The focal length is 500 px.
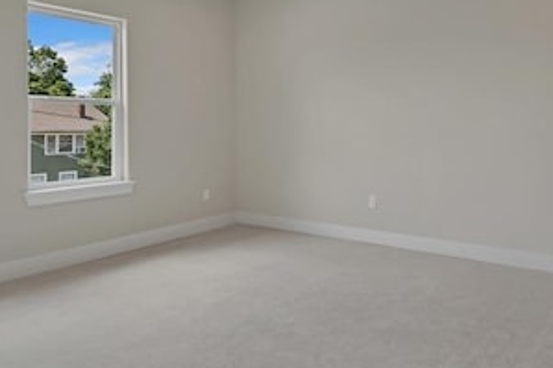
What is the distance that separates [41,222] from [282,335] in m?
2.32

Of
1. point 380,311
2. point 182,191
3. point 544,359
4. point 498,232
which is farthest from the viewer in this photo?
point 182,191

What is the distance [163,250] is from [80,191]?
0.95 meters

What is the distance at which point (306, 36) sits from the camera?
5.13m

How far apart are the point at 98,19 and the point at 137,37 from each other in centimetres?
41

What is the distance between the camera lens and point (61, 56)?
4238mm

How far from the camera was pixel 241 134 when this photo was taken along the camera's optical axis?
5818 millimetres

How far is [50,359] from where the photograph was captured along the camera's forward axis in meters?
2.69

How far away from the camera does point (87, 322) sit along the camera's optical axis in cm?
315

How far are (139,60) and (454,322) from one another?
11.6 feet

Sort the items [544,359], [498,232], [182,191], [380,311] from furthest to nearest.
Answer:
1. [182,191]
2. [498,232]
3. [380,311]
4. [544,359]

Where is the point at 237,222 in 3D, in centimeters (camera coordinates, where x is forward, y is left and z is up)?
(595, 45, -41)

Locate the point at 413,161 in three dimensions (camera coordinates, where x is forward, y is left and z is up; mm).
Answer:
(4584, -1251, 228)

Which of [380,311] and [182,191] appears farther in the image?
[182,191]

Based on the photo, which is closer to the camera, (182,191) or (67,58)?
(67,58)

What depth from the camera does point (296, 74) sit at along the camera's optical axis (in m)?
5.27

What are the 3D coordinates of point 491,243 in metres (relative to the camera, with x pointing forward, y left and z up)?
(4.24, -1.77, -0.46)

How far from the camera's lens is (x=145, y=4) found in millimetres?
4713

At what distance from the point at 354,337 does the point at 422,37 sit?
276cm

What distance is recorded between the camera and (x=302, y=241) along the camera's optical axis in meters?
5.08

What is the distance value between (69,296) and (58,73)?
1889 mm

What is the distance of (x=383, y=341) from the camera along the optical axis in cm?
287
